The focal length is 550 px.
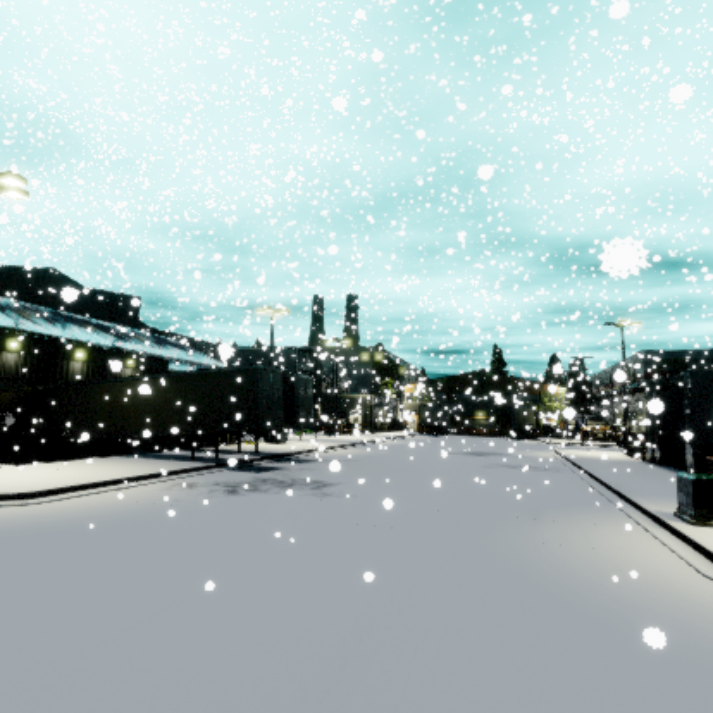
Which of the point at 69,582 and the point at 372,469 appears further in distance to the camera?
the point at 372,469

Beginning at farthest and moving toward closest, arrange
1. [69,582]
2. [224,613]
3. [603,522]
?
[603,522], [69,582], [224,613]

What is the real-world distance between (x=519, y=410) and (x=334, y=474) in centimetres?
5297

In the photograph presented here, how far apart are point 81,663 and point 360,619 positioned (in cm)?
327

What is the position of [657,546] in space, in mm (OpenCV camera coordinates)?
(6259, 4026, 12260)

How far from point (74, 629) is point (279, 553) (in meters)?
4.32

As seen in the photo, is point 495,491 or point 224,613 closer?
point 224,613

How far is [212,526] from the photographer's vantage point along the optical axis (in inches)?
474

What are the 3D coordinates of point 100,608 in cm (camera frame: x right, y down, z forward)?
(-328, 322, 676)

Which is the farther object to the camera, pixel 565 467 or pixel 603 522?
pixel 565 467

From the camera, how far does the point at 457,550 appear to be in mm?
10975

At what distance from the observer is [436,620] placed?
23.3 feet

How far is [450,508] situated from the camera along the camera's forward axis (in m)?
15.9

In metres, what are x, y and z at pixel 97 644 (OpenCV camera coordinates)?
(-2.81, 3.11, 5.72)

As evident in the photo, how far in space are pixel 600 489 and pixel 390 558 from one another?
46.6 ft

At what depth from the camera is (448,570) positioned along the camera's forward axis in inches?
373

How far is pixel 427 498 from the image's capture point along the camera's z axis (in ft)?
58.3

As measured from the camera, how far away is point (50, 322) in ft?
88.3

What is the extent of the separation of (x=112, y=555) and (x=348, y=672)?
18.3 feet

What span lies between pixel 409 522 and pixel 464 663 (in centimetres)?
773

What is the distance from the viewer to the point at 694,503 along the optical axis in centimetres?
1360

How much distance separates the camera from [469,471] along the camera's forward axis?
27.7 m

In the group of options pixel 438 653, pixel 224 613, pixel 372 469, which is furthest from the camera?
pixel 372 469
